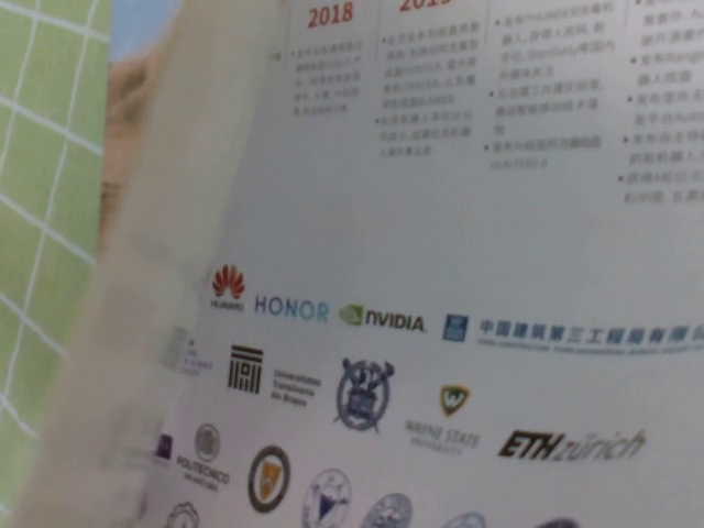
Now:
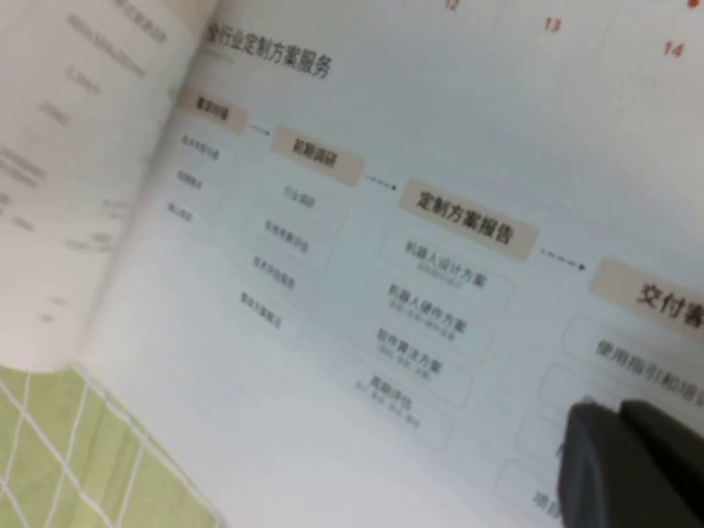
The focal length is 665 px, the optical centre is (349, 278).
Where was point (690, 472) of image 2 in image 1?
on the gripper
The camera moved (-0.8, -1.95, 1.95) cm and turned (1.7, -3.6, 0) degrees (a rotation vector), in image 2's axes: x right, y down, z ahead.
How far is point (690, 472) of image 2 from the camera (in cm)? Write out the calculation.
Match in image 1: it moves with the camera, so can't triangulate
Depth by eye: about 9.3 cm
